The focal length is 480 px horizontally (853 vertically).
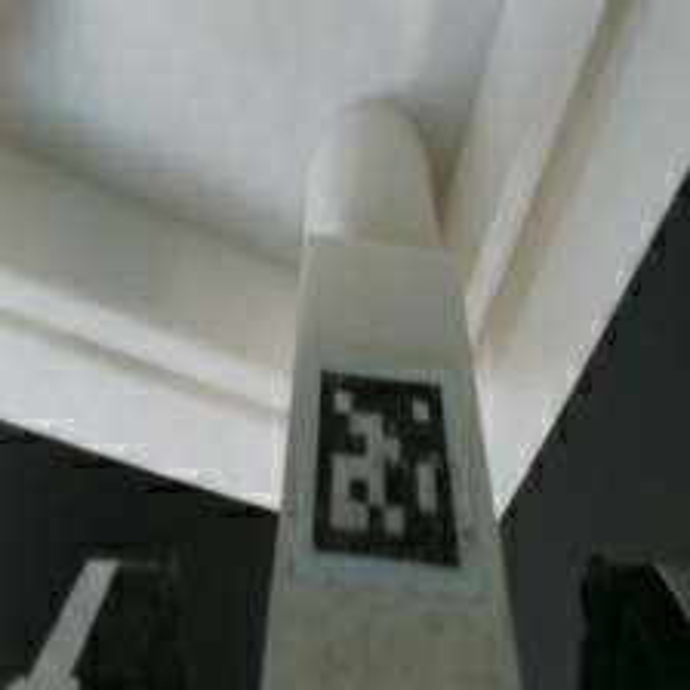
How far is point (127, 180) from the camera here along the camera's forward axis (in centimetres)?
12.8

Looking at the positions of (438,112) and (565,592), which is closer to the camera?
(438,112)

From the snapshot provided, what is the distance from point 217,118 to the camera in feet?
0.399

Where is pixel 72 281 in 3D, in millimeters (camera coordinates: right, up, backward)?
(-63, 7, -111)

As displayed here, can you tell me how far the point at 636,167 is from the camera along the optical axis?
0.316 feet

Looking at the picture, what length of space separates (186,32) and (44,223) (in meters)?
0.042

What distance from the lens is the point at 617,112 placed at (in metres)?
0.093

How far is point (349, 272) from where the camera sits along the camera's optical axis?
0.301 ft

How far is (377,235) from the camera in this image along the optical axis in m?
0.103

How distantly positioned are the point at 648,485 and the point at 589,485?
2.3 centimetres

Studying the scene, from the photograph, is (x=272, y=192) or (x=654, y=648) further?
(x=272, y=192)

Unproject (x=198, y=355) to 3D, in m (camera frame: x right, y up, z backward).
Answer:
(-0.036, -0.002, -0.117)

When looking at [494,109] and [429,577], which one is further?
[494,109]

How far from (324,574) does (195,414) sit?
0.232 ft

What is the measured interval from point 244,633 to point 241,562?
33 millimetres

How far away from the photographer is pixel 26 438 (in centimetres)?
16.8

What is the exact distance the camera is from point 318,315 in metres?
0.086
